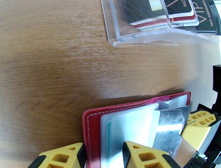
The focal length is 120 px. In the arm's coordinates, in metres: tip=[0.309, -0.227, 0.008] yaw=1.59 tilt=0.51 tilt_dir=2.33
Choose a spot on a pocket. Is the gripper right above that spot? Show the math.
Pocket: at (129, 129)
Where the gripper would land: (108, 144)
Error right in the picture ≈ 0.018 m
Error up in the picture ≈ 0.012 m
Picture right, in the arm's axes = (cos(yaw), sin(yaw)) = (cos(1.59), sin(1.59)) = (-0.019, 1.000)
Picture up, in the arm's axes = (-sin(yaw), cos(yaw)) = (-1.000, -0.019)
Move = error right × picture right + error up × picture up = 0.018 × (-0.019, 1.000) + 0.012 × (-1.000, -0.019) = (-0.012, 0.018) m
Goal = tip + move = (0.309, -0.227) + (-0.012, 0.018) = (0.297, -0.209) m
Distance to move = √((-0.012)² + 0.018²) = 0.022 m
Lined up (within 0.02 m)? 0.022 ≥ 0.02, so no
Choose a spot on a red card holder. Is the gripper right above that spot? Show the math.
Red card holder: at (92, 124)
Where the gripper would land: (108, 144)
Error right in the picture ≈ -0.013 m
Error up in the picture ≈ 0.022 m
Picture right, in the arm's axes = (cos(yaw), sin(yaw)) = (cos(1.59), sin(1.59)) = (-0.019, 1.000)
Picture up, in the arm's axes = (-sin(yaw), cos(yaw)) = (-1.000, -0.019)
Move = error right × picture right + error up × picture up = -0.013 × (-0.019, 1.000) + 0.022 × (-1.000, -0.019) = (-0.022, -0.013) m
Goal = tip + move = (0.309, -0.227) + (-0.022, -0.013) = (0.287, -0.240) m
Distance to move = √((-0.022)² + (-0.013)²) = 0.026 m
Lined up (within 0.02 m)? 0.026 ≥ 0.02, so no
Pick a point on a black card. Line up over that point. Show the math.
Black card: at (171, 132)
Where the gripper would land: (108, 144)
Error right in the picture ≈ 0.071 m
Error up in the picture ≈ -0.003 m
Picture right, in the arm's axes = (cos(yaw), sin(yaw)) = (cos(1.59), sin(1.59)) = (-0.019, 1.000)
Picture up, in the arm's axes = (-sin(yaw), cos(yaw)) = (-1.000, -0.019)
Move = error right × picture right + error up × picture up = 0.071 × (-0.019, 1.000) + (-0.003) × (-1.000, -0.019) = (0.002, 0.071) m
Goal = tip + move = (0.309, -0.227) + (0.002, 0.071) = (0.311, -0.156) m
Distance to move = √(0.002² + 0.071²) = 0.071 m
Lined up to begin with (within 0.02 m)? 0.071 ≥ 0.02, so no
